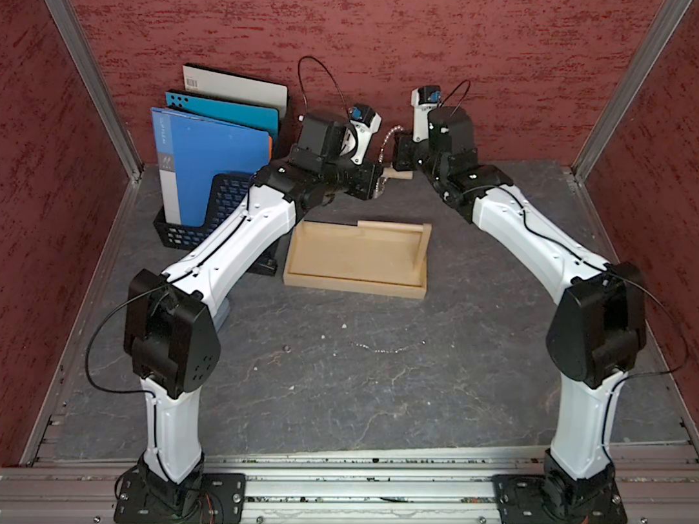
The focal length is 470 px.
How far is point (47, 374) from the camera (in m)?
0.909
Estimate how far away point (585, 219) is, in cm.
116.4
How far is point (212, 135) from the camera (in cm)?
89.5
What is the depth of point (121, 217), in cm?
119.5
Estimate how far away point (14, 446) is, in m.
0.815
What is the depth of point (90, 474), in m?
0.782
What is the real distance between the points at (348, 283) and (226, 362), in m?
0.291
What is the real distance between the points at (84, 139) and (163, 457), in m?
0.727
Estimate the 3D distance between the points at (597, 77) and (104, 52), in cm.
109.7
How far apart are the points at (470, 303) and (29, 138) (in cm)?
91.2
